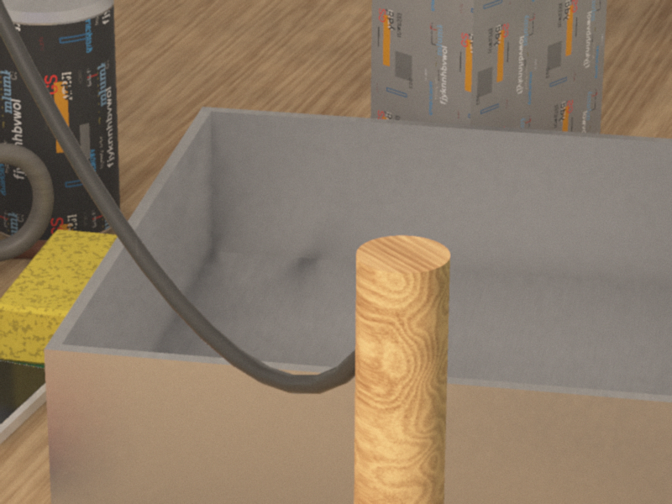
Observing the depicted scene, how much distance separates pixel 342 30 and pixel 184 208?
41.3cm

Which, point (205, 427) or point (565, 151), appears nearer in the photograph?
point (205, 427)

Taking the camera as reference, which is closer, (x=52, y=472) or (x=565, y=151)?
(x=52, y=472)

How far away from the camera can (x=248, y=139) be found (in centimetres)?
122.6

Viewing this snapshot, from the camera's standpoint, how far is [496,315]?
1186mm

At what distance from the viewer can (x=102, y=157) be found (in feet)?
4.12

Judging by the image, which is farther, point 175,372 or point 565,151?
point 565,151

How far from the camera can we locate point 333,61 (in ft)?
4.98

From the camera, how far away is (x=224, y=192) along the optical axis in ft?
4.07

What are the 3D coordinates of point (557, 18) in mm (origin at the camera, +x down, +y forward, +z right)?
(-116, 1269, 110)

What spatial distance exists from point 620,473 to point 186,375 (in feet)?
0.56

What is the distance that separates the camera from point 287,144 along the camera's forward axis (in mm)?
1223

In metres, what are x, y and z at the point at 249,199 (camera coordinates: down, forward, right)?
(-0.026, 1.238, -0.042)

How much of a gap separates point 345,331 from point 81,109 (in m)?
0.18

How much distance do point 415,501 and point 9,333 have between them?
482mm

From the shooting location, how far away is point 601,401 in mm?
949

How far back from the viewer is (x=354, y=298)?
120.2 centimetres

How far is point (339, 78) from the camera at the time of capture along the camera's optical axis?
1.49 meters

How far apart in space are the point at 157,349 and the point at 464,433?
0.23 m

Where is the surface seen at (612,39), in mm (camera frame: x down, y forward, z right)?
(-130, 1560, 170)

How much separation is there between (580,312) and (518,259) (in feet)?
0.17
